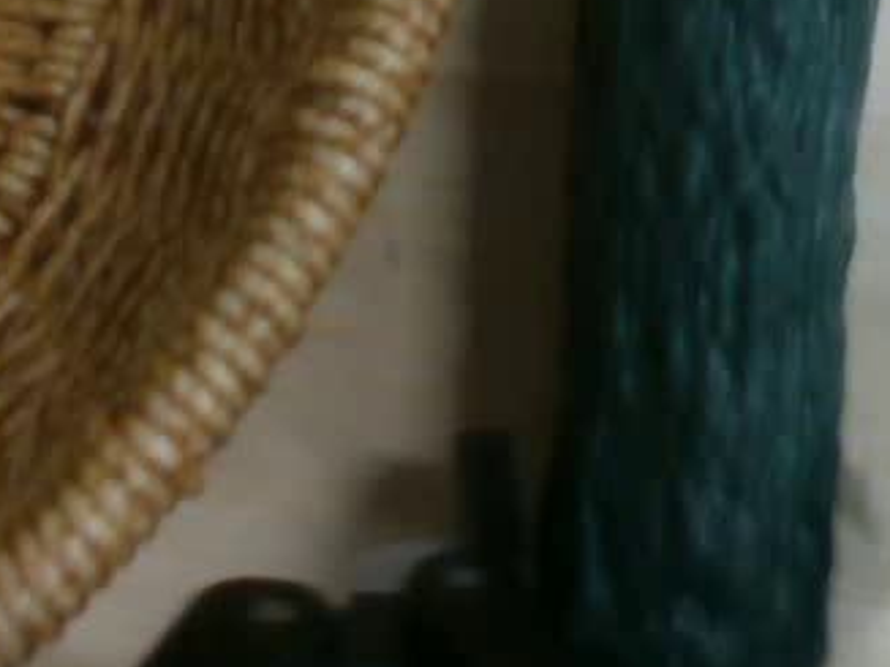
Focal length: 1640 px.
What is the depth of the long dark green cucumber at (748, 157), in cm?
18.9
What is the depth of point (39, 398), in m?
0.203
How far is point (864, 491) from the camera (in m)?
0.215
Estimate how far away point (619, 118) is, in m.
0.191
